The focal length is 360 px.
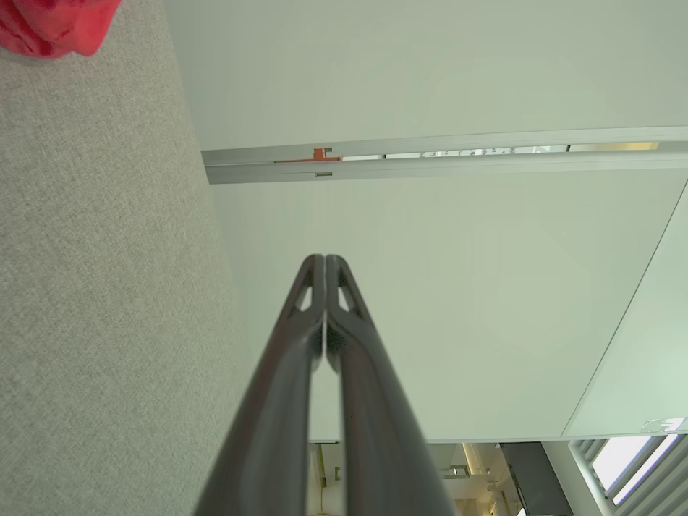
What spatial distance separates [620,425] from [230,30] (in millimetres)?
1519

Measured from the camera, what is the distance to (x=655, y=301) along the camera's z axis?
88.6 cm

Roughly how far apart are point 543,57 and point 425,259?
0.429 metres

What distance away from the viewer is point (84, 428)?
184mm

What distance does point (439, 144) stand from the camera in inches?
26.62

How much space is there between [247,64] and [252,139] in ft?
0.426

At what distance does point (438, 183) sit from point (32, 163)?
0.668 meters

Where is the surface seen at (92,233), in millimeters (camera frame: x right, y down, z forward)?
(-145, -14, 190)

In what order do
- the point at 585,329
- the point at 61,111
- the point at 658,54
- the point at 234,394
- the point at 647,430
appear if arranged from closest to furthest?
the point at 61,111 → the point at 234,394 → the point at 658,54 → the point at 585,329 → the point at 647,430

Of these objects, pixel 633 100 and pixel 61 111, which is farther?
pixel 633 100

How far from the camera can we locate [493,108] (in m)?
0.643

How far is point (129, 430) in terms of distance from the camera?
22.4 cm

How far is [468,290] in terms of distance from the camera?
86.3 centimetres

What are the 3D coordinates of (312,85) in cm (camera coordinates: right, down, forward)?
(-5.7, -30.8, 61.2)

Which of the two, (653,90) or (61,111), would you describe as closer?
(61,111)

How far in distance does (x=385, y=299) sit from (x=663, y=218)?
602 mm

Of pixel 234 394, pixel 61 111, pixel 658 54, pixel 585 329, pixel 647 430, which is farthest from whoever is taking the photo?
pixel 647 430

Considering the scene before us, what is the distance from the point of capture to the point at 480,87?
622 millimetres

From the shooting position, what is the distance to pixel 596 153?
26.58 inches

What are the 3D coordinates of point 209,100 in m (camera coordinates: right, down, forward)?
(-0.247, -0.290, 0.619)

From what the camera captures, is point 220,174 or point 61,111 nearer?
point 61,111

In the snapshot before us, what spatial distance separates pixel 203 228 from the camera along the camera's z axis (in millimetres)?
353

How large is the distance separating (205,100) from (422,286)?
0.614 meters
